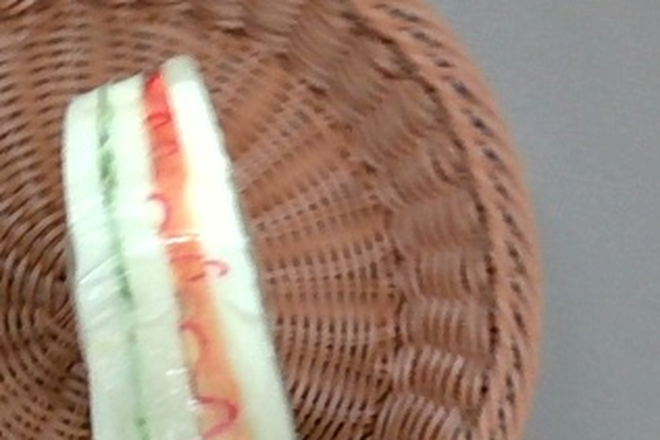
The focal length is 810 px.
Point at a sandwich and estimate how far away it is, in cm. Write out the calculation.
Position in the image: (173, 318)
Edge pixels: (79, 332), (259, 289)
Apparent size = sqrt((259 - 79)^2 + (332 - 289)^2) = 185 px
Physical size ≈ 5.0 cm
Depth = focal length * physical size / apparent size = 810 * 5.0 / 185 = 21.9 cm
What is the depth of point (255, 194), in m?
0.296
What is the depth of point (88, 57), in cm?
28.7
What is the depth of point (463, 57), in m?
0.249
